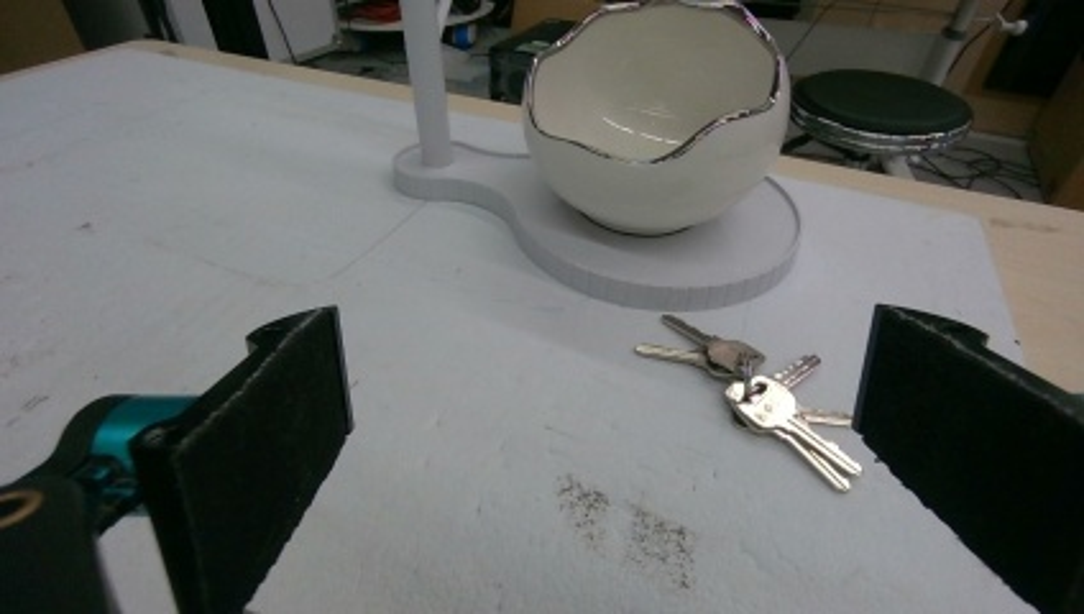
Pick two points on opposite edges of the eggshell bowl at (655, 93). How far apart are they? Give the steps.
True size ≈ 12.4 cm
Opposite edges: (525, 117), (786, 117)
Apparent size = 786 - 525 = 261 px
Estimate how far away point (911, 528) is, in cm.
19.3
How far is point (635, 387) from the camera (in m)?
0.240
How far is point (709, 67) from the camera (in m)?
0.299
